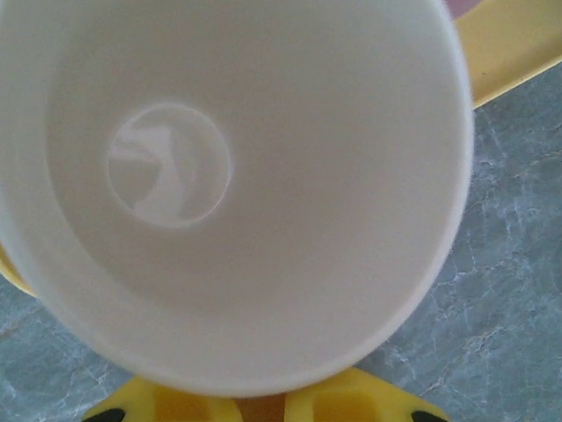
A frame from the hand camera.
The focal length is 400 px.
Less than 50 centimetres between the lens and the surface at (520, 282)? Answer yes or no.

yes

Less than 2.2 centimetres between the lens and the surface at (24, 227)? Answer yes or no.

no

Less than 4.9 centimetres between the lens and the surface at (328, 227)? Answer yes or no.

no

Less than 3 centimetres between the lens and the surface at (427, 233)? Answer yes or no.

no

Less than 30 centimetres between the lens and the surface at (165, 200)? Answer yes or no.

yes

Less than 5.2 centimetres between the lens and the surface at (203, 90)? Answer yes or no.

no

